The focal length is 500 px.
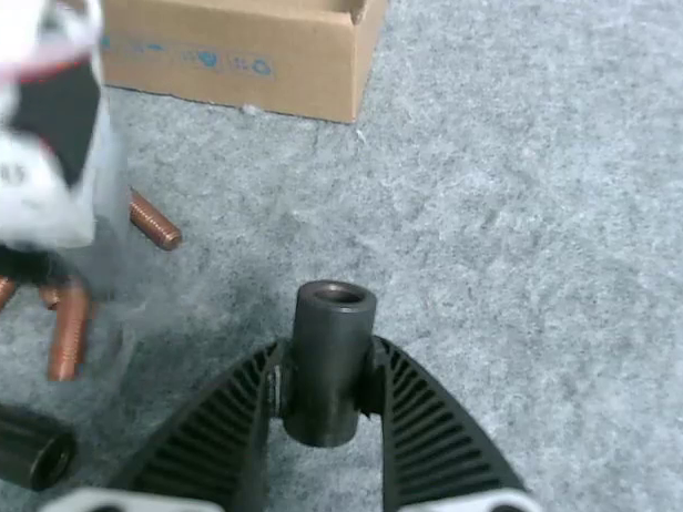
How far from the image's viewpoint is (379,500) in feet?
0.49

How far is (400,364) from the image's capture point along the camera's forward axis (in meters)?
0.11

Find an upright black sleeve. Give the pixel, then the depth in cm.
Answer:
(332, 317), 11.2 cm

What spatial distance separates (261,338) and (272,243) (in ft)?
0.13

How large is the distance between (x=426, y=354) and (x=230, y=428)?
3.66 inches

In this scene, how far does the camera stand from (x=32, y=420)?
158mm

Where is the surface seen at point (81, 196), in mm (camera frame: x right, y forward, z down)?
(-56, 111, -13)

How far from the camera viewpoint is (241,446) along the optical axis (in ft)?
0.29

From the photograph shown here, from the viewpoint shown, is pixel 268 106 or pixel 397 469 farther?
pixel 268 106

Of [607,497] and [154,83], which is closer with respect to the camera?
[607,497]

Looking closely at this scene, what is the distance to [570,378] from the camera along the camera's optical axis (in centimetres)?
16.5

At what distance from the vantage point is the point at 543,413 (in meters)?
0.16

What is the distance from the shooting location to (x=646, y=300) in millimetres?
177

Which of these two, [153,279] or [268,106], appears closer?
[153,279]

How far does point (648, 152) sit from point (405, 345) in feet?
0.45

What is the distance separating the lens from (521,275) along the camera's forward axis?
0.18 meters

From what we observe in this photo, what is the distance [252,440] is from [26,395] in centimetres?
11.9

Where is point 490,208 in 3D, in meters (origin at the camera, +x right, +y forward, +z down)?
(0.059, 0.198, -0.019)
